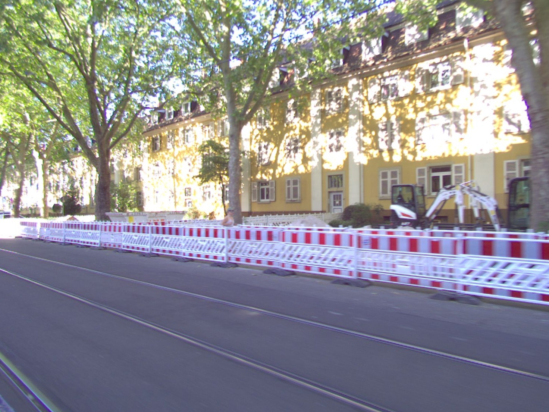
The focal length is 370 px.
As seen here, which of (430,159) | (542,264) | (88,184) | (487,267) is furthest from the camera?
(88,184)

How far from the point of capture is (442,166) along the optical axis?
20.8 m

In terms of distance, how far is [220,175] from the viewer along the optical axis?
27.7 meters

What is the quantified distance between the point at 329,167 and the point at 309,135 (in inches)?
117

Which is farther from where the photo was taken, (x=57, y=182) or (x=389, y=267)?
(x=57, y=182)

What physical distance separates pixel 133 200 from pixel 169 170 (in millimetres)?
9124

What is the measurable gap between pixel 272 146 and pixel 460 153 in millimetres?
13968

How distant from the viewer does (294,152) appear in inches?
1100

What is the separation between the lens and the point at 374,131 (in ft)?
77.0

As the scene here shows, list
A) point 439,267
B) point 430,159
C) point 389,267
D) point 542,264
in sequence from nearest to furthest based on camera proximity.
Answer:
point 542,264 < point 439,267 < point 389,267 < point 430,159

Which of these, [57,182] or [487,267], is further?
[57,182]

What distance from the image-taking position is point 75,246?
18713mm

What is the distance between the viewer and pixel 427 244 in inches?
263

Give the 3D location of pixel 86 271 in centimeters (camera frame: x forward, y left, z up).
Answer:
(983, 492, -167)

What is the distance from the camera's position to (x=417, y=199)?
52.3 feet

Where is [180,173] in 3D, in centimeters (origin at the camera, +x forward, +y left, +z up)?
(3801, 953, 324)

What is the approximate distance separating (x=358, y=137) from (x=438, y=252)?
1838 cm

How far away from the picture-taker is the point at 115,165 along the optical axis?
159 ft

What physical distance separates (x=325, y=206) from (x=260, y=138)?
849cm

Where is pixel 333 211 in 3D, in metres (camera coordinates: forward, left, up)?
(25.57, -4.12, -0.35)

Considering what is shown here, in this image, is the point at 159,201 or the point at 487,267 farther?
the point at 159,201

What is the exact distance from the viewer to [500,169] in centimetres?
1868

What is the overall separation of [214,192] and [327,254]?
83.6 feet
